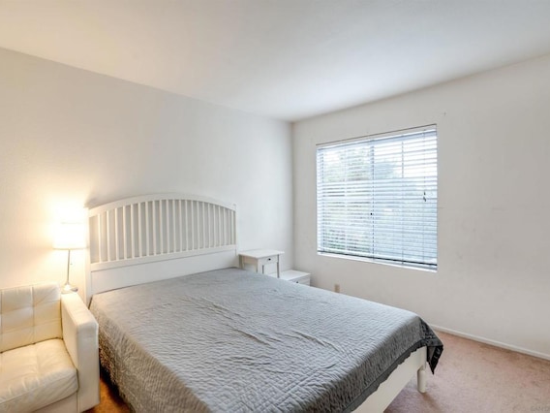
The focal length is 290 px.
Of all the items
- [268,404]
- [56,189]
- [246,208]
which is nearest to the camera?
[268,404]

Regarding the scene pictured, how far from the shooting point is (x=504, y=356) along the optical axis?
8.35 feet

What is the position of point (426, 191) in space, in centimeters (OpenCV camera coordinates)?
(160, -16, 313)

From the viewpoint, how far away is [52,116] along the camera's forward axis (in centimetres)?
234

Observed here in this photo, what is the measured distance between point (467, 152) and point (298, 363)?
8.44 ft

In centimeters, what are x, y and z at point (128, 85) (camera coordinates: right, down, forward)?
(-140, -115, 275)

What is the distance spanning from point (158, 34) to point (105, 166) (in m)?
1.28

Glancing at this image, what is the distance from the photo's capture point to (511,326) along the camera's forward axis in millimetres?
2649

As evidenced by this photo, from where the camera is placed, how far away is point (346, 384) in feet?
4.42

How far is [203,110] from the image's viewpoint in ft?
10.9

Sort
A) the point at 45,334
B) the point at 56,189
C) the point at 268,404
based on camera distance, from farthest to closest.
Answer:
the point at 56,189, the point at 45,334, the point at 268,404

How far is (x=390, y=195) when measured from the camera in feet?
11.2

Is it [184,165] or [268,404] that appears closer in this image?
[268,404]

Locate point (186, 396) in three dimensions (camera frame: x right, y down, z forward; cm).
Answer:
(-37, 78, 120)

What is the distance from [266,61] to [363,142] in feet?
5.70

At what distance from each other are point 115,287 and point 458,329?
10.9 feet

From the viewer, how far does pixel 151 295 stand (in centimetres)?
240

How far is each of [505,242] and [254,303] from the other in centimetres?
231

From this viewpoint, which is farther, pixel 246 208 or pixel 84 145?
pixel 246 208

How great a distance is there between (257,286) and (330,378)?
1.42 m

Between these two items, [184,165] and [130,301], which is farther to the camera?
[184,165]

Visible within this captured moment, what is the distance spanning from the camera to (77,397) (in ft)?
5.33

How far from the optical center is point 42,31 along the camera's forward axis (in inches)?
76.1
